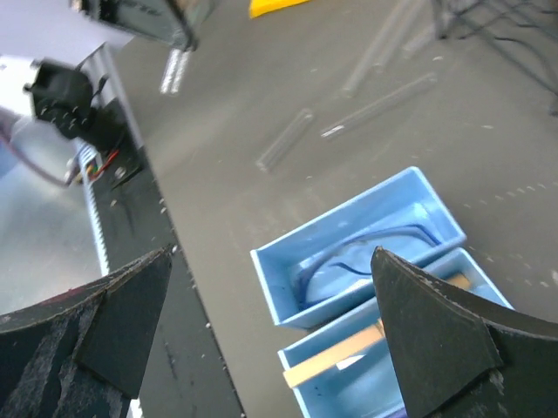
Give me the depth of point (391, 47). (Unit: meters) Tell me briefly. Estimated at 0.440 meters.
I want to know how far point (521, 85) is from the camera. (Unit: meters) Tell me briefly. 0.356 meters or so.
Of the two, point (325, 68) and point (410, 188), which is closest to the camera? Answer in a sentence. Point (410, 188) is the nearer one.
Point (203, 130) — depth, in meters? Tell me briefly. About 0.525 meters from the camera.
